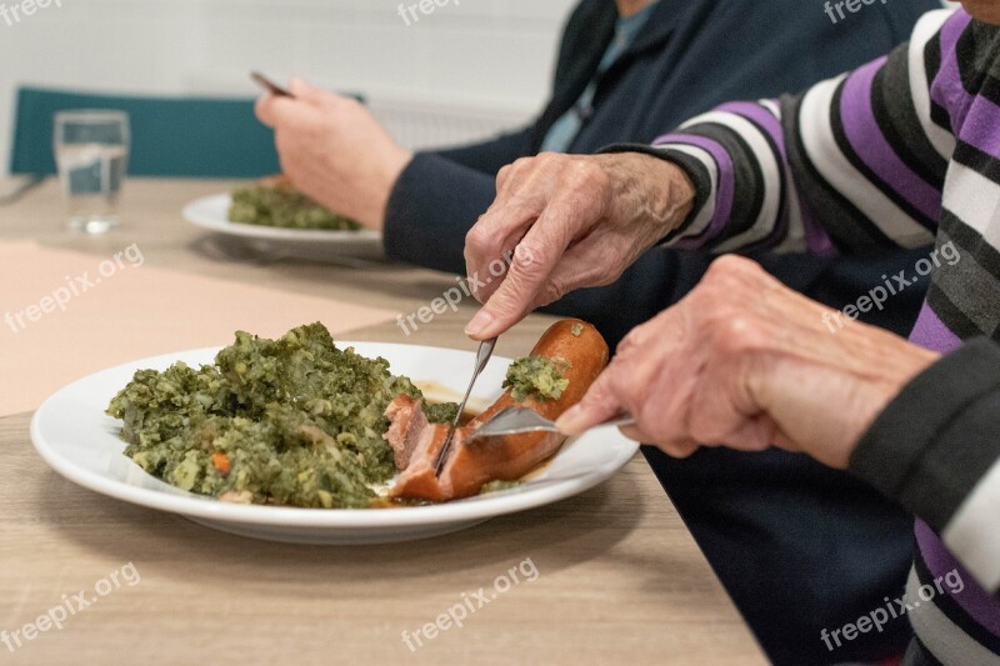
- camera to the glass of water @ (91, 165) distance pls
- approx. 134.6 centimetres
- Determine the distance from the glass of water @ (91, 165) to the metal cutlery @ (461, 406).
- approx. 62.0 centimetres
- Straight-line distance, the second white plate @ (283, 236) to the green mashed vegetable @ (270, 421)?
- approx. 47.4 centimetres
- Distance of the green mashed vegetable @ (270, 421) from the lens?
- approx. 75.8 centimetres
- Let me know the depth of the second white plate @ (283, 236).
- approx. 121.7 centimetres
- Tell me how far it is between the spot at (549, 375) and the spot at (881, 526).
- approx. 31.6 centimetres
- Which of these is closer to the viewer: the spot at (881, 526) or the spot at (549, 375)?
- the spot at (549, 375)
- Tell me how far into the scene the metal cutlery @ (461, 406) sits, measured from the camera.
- approx. 83.3 centimetres
